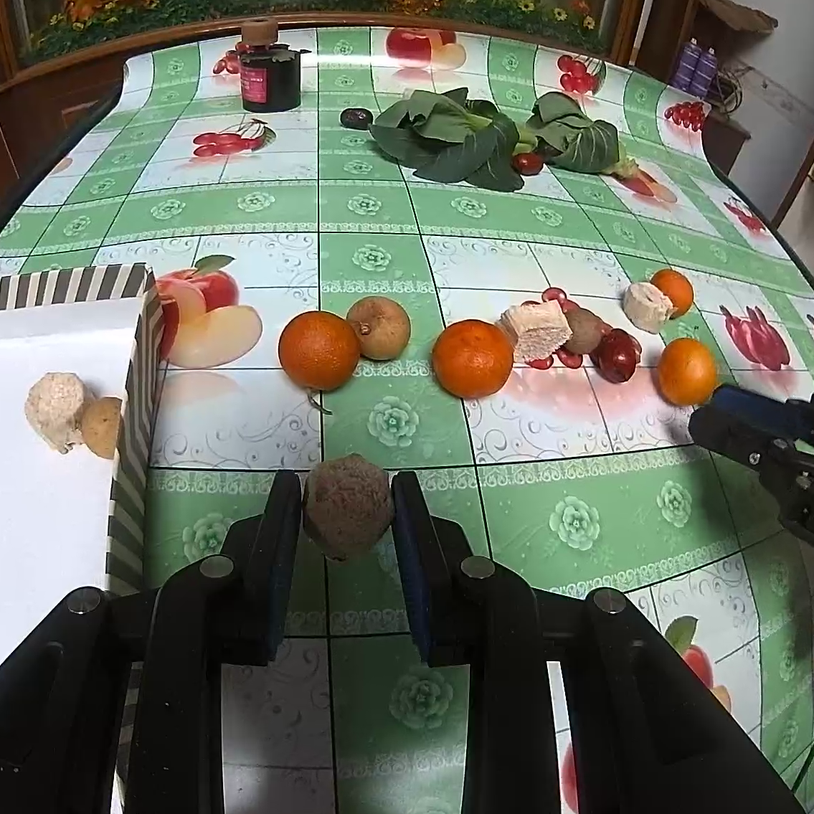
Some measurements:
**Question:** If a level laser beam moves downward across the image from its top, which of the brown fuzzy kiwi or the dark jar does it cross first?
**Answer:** The dark jar

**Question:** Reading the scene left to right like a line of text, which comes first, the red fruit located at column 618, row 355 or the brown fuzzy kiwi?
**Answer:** The brown fuzzy kiwi

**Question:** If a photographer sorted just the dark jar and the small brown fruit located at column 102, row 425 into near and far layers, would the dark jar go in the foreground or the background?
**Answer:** The background

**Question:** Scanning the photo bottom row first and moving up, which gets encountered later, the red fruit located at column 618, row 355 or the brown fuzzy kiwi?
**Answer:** The red fruit

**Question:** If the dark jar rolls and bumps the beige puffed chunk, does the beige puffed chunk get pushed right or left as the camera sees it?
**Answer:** Left

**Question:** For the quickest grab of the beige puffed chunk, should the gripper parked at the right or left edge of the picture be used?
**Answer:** Left

